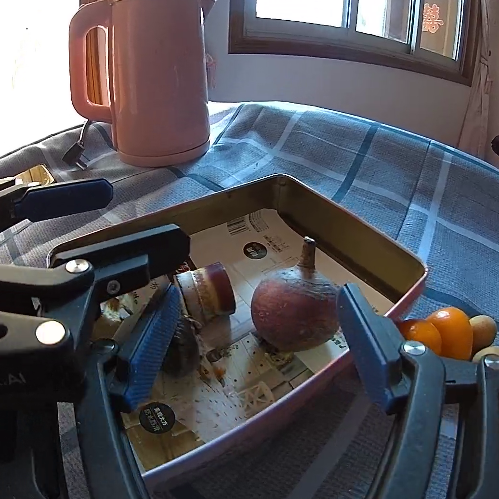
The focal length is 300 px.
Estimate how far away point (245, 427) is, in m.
0.09
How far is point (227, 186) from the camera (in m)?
0.31
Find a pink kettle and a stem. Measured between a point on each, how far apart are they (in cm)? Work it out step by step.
Pink kettle: pixel (152, 76), depth ≈ 31.6 cm
Stem: pixel (307, 255), depth ≈ 16.0 cm
Difference across the image ≈ 24.2 cm
Depth difference = 31.6 − 16.0 = 15.6 cm
Distance = √(difference across the image² + depth difference²) = √(24.2² + 15.6²) = 28.8 cm
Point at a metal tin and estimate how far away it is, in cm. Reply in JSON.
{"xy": [354, 223], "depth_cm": 20.3}
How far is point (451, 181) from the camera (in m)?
0.29
